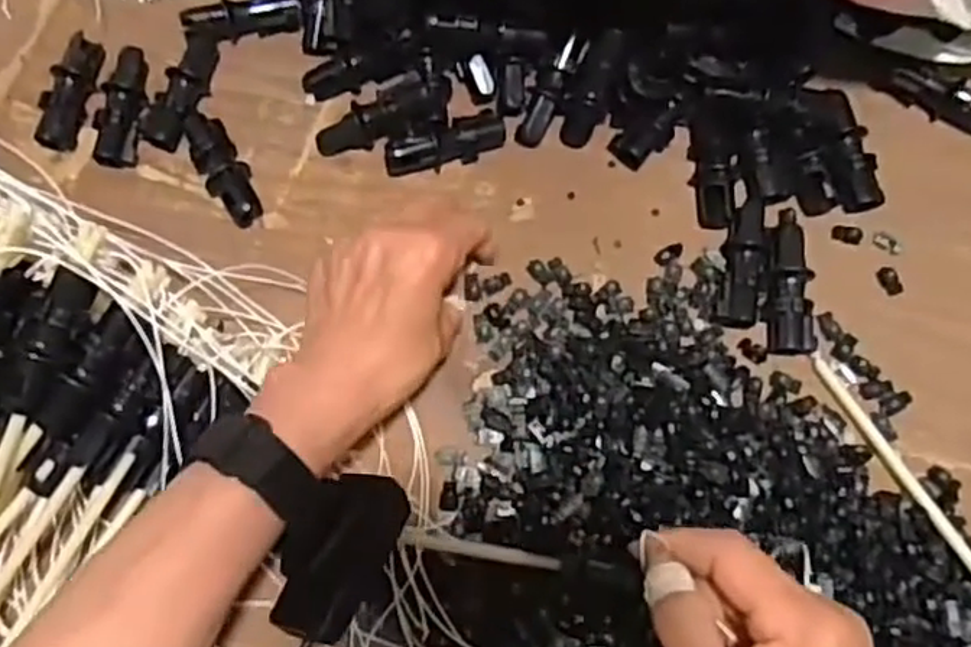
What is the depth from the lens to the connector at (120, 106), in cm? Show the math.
Edges: (132, 46), (110, 167)
Actual span across the line of sight ≈ 6.8 cm
Span in the image = √((132 − 110)² + (167 − 46)²) = 123 px
Focal length ≈ 900 px
Distance from the camera = focal length × actual span / span in the image = 900 × 6.8 / 123 = 49.8 cm
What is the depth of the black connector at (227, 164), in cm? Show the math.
Edges: (189, 115), (254, 222)
Actual span across the line of sight ≈ 6.8 cm
Span in the image = √((254 − 189)² + (222 − 115)²) = 125 px
Distance from the camera = focal length × actual span / span in the image = 900 × 6.8 / 125 = 49.0 cm
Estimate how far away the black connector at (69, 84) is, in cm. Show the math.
Edges: (87, 38), (46, 148)
Actual span across the line of sight ≈ 6.5 cm
Span in the image = √((87 − 46)² + (148 − 38)²) = 117 px
Distance from the camera = focal length × actual span / span in the image = 900 × 6.5 / 117 = 50.0 cm
